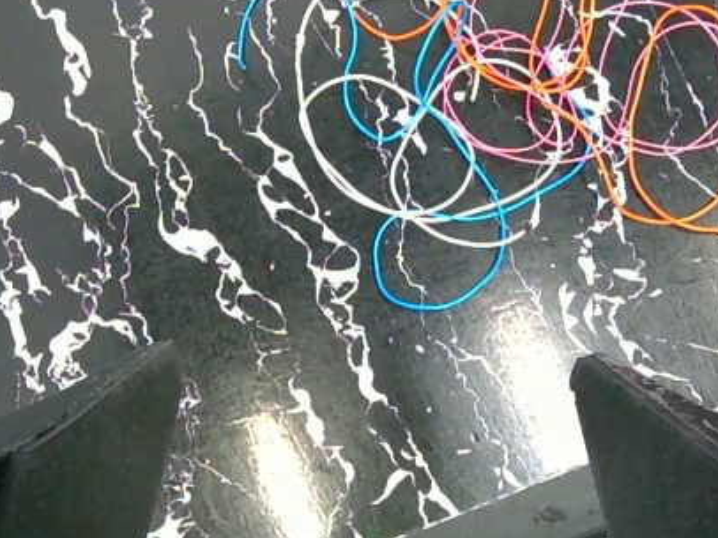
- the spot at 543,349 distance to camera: 13 inches
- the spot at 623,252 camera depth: 13 inches
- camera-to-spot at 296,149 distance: 14 inches
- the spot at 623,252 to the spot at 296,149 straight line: 7 inches
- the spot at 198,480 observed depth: 13 inches
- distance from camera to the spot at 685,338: 13 inches
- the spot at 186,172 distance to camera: 14 inches
